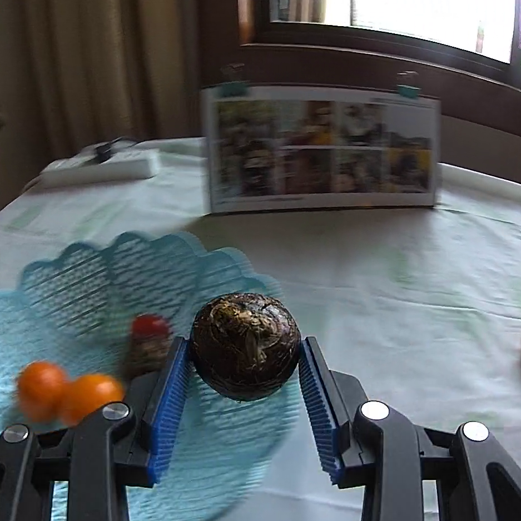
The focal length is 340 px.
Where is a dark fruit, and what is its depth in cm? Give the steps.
Position in the image: (244, 340)
Edges: (191, 346), (299, 346)
Size in pixels = 299 - 191 = 108 px
Real size ≈ 3.6 cm
Distance from the camera = focal length × real size / size in pixels = 340 × 3.6 / 108 = 11.3 cm
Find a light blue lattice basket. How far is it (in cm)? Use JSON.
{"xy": [71, 309], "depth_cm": 23.6}
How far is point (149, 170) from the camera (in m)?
0.464
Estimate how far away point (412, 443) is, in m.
0.062
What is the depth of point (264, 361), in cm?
10.3
